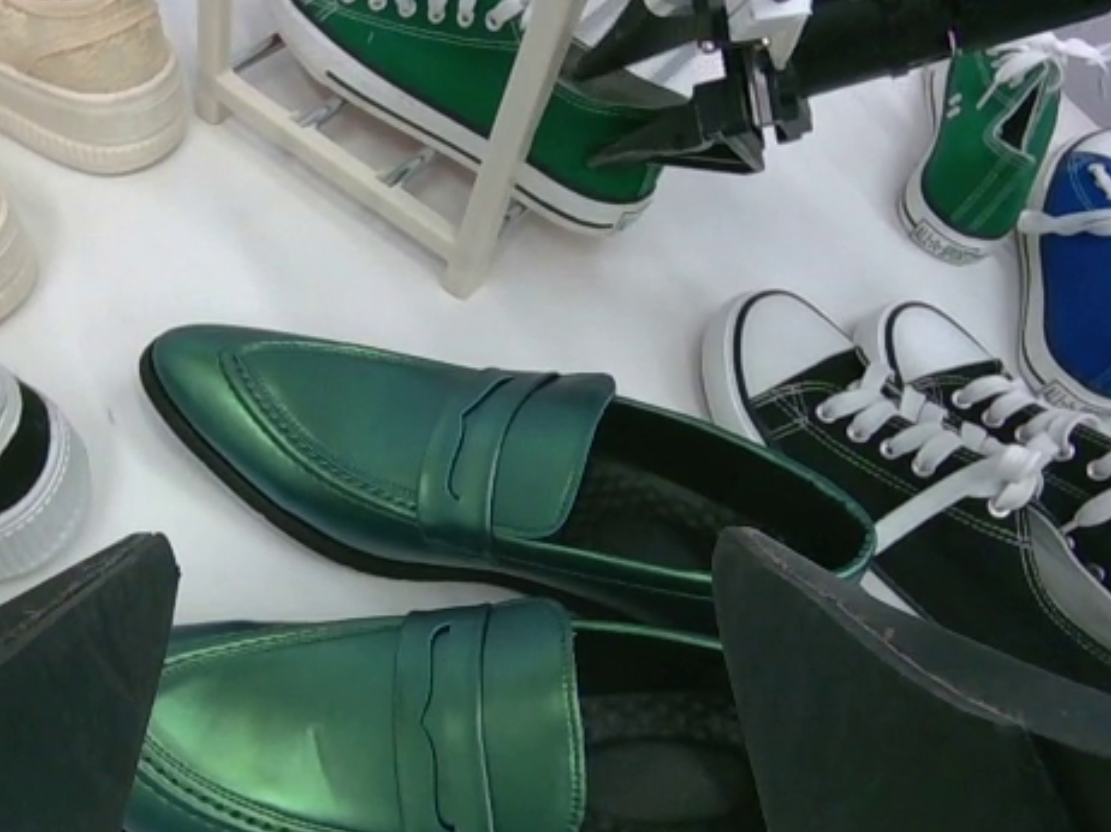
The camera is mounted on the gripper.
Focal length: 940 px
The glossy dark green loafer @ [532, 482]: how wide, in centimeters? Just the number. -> 8.2
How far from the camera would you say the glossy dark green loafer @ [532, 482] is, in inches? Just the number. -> 13.3
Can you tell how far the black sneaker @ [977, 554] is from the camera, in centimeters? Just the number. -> 40.0
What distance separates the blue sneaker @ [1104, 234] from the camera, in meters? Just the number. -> 0.541
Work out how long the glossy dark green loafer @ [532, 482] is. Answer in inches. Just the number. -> 10.9
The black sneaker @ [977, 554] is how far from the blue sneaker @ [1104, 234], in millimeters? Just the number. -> 270
